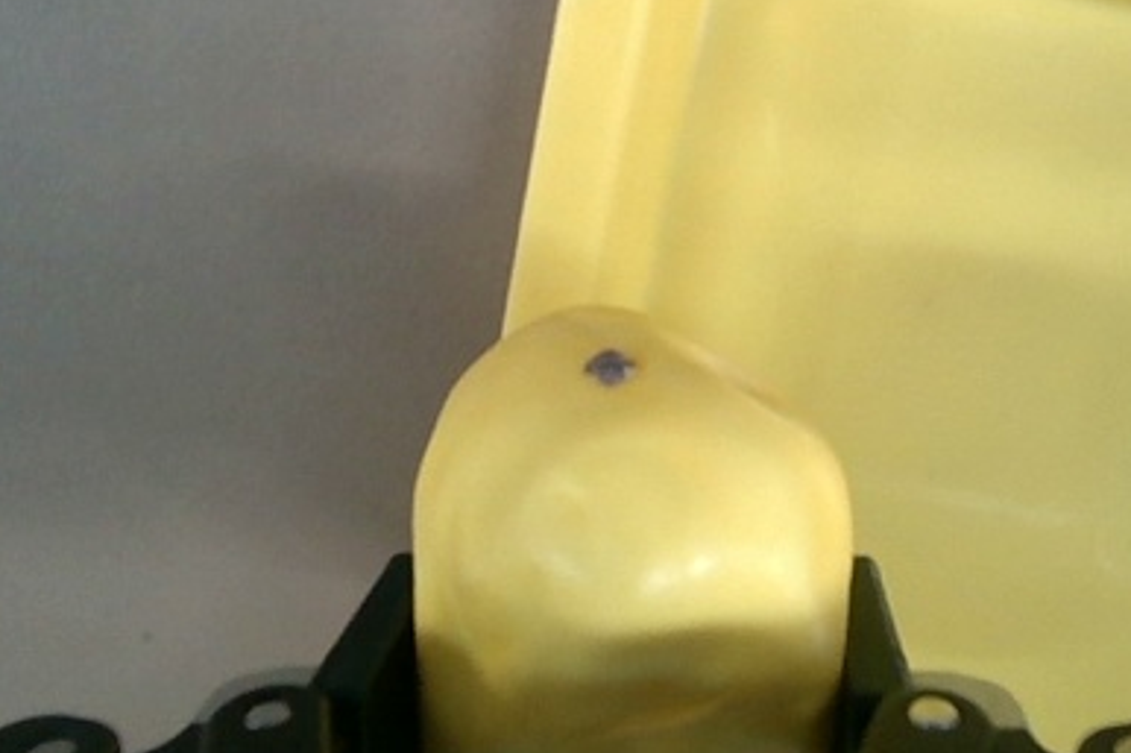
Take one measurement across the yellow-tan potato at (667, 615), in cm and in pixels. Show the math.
Actual span: about 4.9 cm
Endpoints: (414, 615), (845, 615)
Span in pixels = 845 - 414 = 431 px
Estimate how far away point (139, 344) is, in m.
0.232
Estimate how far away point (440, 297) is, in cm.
22.9
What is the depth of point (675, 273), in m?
0.223
